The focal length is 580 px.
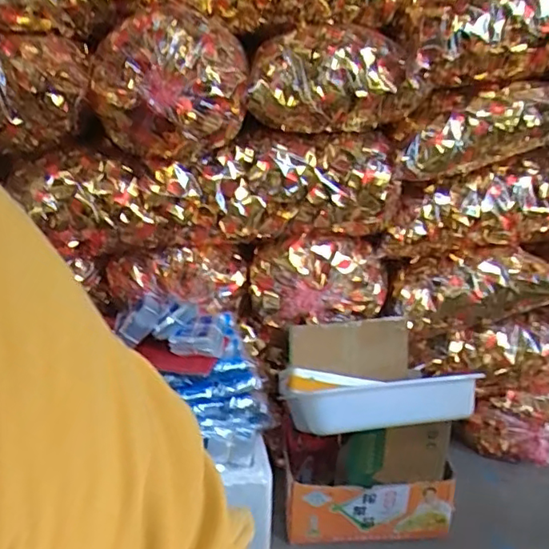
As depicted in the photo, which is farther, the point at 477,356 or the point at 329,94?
the point at 477,356

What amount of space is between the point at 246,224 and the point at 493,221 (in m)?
0.532

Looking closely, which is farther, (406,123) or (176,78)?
(406,123)

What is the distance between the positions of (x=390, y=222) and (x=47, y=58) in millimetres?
747

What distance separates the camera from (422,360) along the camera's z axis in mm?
1333

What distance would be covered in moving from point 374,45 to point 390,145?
0.661 ft

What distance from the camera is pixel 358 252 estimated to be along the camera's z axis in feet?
4.103

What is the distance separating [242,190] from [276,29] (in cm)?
34.8

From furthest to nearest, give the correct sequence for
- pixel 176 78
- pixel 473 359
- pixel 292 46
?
pixel 473 359
pixel 292 46
pixel 176 78

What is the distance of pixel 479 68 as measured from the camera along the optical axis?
3.781ft

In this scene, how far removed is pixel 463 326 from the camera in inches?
51.46

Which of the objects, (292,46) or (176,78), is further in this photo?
(292,46)

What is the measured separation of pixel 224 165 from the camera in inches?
45.53

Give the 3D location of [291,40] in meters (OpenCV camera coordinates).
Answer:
(0.034, -0.466, 1.148)

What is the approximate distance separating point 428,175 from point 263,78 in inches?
15.24

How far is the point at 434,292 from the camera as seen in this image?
1262mm

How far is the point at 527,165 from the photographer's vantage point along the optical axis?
4.073ft

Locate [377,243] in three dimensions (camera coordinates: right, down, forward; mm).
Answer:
(222, -67, 1247)

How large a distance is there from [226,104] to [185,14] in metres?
0.188

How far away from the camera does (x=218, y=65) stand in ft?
3.443

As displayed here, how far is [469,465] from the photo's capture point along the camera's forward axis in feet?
4.636

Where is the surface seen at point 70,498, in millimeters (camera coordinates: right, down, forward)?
(-61, 67, 173)

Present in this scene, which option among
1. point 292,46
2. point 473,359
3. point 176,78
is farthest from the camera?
point 473,359
